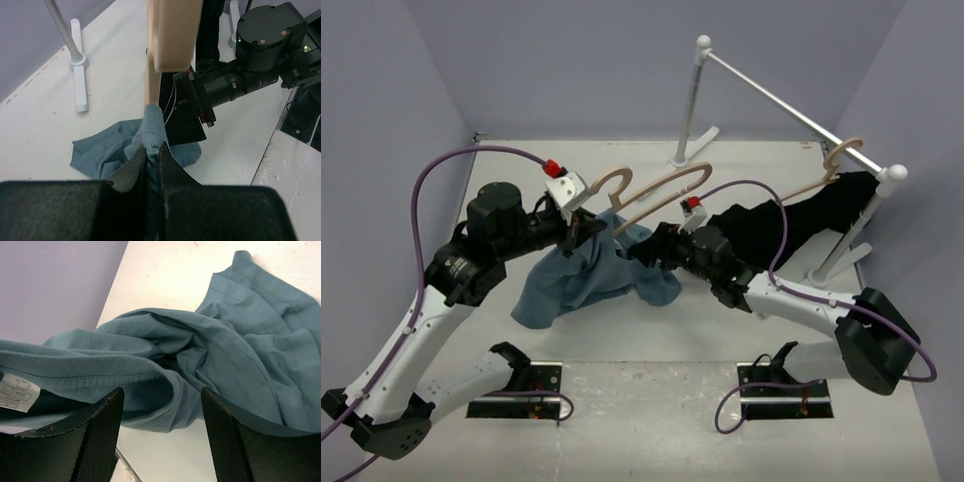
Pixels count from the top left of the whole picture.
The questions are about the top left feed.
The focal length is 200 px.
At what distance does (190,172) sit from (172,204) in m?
0.457

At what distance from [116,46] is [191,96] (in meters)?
0.488

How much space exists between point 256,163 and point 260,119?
12.6 centimetres

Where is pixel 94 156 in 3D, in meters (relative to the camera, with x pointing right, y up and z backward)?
(-0.173, -0.086, -0.489)

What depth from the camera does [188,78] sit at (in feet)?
0.842

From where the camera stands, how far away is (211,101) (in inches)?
11.44

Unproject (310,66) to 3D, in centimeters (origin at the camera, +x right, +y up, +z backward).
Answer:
(19.3, 7.2, -25.4)

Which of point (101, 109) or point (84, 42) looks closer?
point (101, 109)

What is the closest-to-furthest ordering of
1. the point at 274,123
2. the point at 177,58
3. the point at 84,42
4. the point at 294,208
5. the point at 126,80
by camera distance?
the point at 177,58 < the point at 294,208 < the point at 274,123 < the point at 126,80 < the point at 84,42

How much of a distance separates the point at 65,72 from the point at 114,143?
298 mm

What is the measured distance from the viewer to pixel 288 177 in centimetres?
46.1

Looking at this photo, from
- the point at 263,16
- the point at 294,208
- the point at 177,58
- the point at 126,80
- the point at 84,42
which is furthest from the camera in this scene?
the point at 84,42

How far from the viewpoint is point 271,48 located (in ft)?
0.705

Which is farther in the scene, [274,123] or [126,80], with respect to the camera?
[126,80]

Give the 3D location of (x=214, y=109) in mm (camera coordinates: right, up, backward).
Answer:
(142, 35, -547)

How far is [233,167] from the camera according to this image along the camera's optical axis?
18.85 inches

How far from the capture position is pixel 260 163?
1.569 feet

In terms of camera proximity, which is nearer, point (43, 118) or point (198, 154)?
point (198, 154)

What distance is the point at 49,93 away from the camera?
22.73 inches

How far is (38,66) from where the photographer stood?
0.627 m

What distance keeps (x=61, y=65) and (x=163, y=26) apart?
0.657 m

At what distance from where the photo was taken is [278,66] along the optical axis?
0.865 ft

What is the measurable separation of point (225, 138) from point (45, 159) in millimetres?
467
